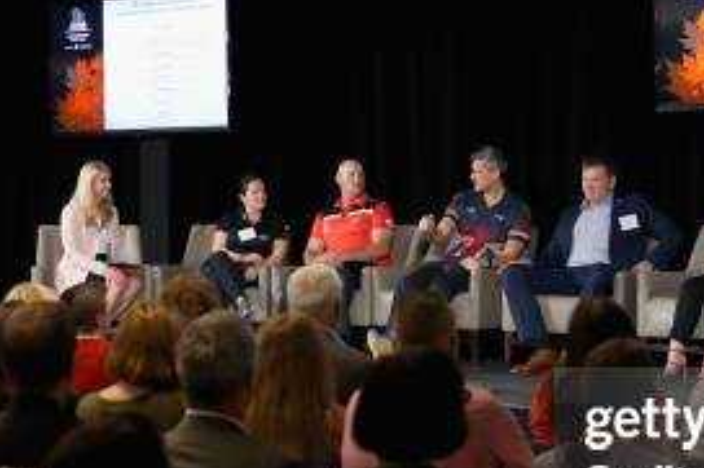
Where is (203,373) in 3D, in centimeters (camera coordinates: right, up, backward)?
(-27, -26, -317)

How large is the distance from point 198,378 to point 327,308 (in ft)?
5.64

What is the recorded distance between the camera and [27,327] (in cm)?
352

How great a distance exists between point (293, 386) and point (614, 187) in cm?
620

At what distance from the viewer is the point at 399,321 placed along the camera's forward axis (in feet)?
13.1

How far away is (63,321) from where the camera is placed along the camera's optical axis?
354 centimetres

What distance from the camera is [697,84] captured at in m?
9.12

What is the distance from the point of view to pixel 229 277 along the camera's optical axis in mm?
10200

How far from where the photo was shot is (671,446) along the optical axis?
12.3ft

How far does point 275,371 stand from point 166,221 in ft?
27.8

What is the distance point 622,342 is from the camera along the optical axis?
362cm

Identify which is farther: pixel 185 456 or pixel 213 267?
pixel 213 267

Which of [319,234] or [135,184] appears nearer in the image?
[319,234]

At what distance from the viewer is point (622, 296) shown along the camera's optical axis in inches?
333

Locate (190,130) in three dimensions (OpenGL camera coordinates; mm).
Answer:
(-1063, 681, -11372)

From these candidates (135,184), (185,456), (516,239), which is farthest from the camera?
(135,184)

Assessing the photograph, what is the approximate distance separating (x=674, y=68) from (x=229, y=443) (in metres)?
6.50

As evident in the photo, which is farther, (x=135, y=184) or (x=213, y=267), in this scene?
(x=135, y=184)

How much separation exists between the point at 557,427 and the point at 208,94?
752 centimetres

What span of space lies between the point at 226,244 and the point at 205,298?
18.7 feet

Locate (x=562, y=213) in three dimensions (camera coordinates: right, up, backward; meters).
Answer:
(1.16, 0.11, -9.42)

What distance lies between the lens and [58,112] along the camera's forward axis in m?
12.0

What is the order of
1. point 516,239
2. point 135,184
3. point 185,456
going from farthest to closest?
point 135,184, point 516,239, point 185,456
